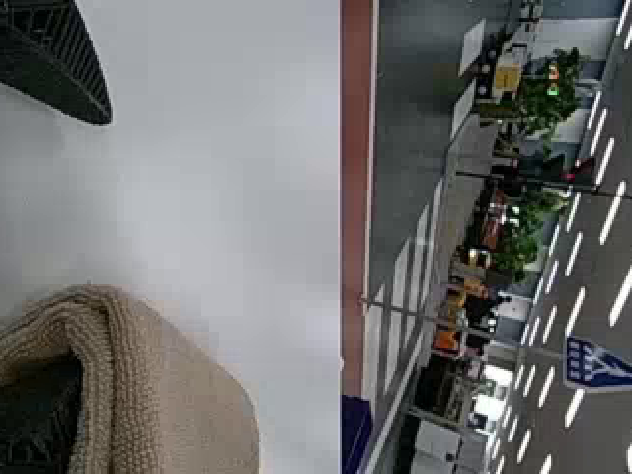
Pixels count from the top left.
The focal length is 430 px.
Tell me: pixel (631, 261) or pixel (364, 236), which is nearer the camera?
pixel (364, 236)
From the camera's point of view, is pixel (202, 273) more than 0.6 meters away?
Nope.
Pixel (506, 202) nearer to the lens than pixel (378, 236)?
Nope.
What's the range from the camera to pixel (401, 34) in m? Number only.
3.31
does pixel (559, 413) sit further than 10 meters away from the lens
Nope.
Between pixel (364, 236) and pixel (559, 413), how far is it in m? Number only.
5.35
